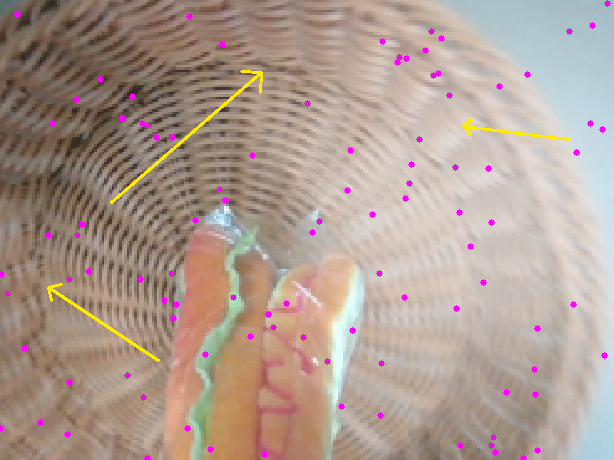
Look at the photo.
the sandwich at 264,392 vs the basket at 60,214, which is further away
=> basket
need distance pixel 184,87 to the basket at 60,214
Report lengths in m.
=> 0.088
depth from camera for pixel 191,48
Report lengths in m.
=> 0.222
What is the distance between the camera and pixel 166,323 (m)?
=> 0.262
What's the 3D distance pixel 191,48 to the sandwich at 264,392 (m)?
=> 0.161
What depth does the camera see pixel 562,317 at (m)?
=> 0.198
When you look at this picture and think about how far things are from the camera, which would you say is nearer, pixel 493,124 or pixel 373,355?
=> pixel 493,124
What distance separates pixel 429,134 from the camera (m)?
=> 0.217
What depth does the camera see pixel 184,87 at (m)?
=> 0.235
